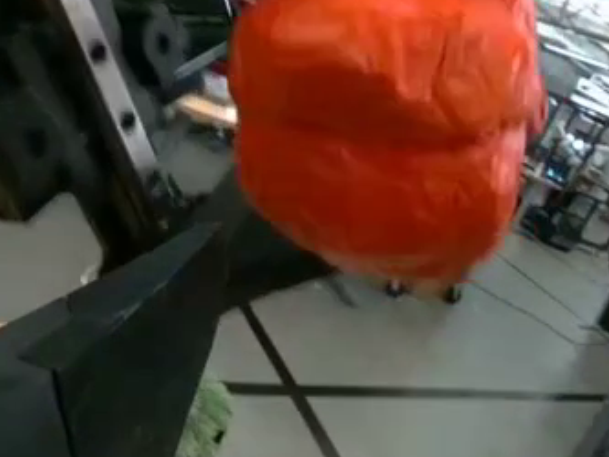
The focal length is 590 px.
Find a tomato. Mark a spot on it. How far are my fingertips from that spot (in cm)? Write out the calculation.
Where the fingertips would meet: pixel (418, 245), depth ≈ 10.9 cm
Tomato: pixel (386, 95), depth ≈ 10.4 cm
Forward = object depth − fingertip depth = 10.4 − 10.9 = -0.5 cm
Right of the fingertips ≈ -0.6 cm
Down from the fingertips ≈ -2.7 cm
Distance = √(forward² + right² + down²) = √((-0.5)² + (-0.6)² + (-2.7)²) = 2.8 cm
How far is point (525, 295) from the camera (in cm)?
481.1
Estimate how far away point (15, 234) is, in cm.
238.6
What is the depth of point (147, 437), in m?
0.077
